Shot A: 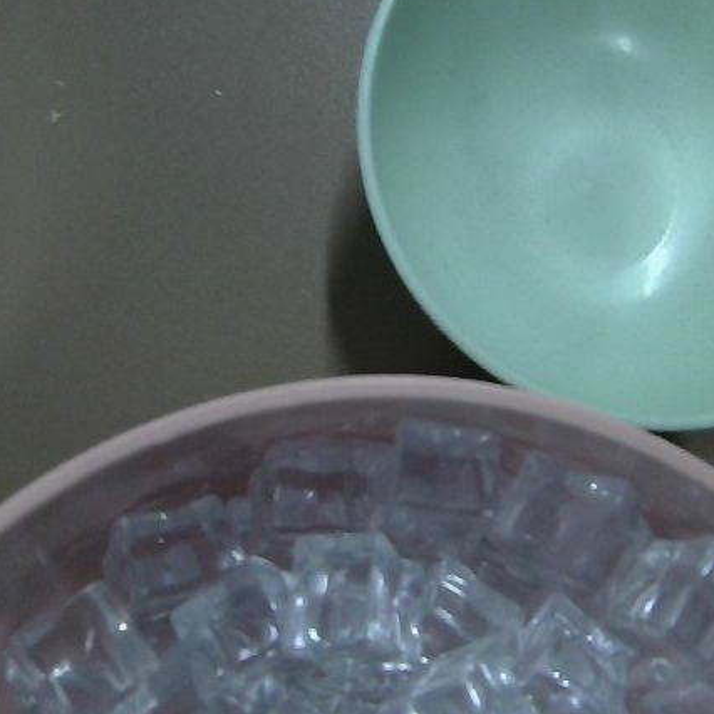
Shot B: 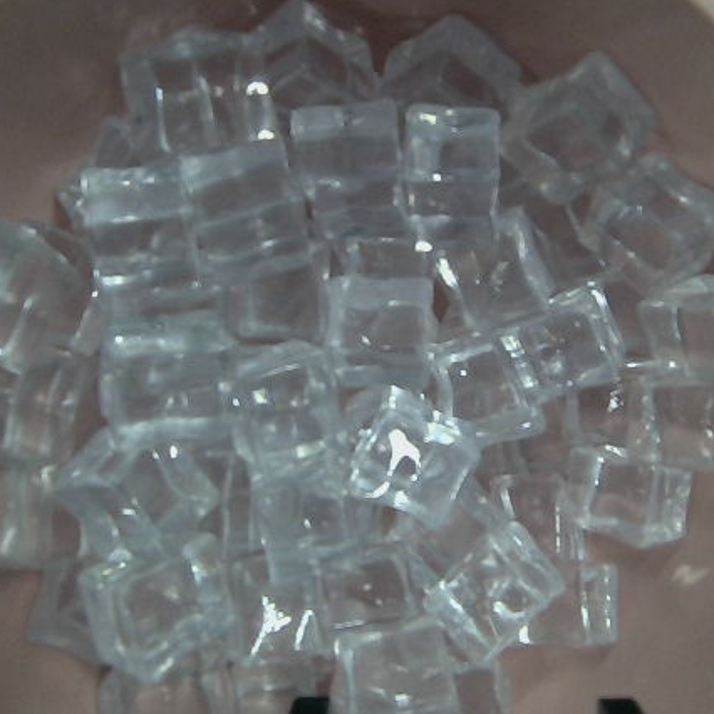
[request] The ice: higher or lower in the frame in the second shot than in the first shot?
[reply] higher
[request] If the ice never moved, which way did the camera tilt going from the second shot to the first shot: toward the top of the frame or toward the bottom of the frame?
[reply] toward the top of the frame
